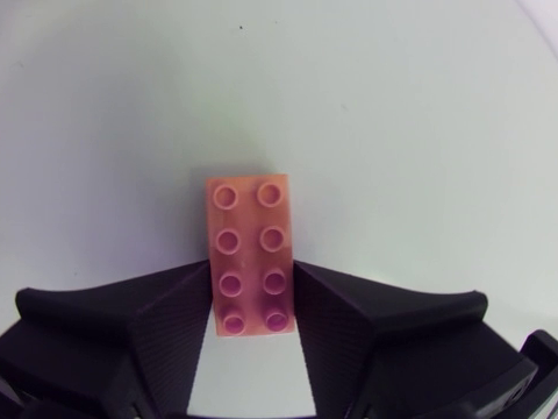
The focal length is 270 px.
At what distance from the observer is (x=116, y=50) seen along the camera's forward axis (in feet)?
0.361

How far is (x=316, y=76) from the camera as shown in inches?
4.83

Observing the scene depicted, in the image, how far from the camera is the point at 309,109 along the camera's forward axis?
0.121 meters

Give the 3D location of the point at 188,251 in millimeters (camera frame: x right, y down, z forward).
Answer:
(-40, 19, 113)

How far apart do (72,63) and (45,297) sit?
5.92 inches

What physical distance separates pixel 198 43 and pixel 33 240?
0.146m

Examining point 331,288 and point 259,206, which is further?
point 259,206

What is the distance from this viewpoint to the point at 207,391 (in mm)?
112

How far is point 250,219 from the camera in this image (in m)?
0.093

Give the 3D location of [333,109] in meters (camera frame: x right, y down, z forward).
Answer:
(0.027, -0.049, 0.123)

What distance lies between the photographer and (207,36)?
0.117 m

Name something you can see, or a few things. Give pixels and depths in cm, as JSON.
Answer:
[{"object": "orange two-by-four brick", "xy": [251, 256], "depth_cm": 9.3}]

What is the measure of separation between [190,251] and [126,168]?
5.1 centimetres

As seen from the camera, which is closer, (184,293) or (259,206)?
(184,293)

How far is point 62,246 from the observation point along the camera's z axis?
10.4cm

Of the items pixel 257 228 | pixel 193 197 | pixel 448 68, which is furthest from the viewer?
pixel 448 68

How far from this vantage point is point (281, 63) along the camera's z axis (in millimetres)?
121

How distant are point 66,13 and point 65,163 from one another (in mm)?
127
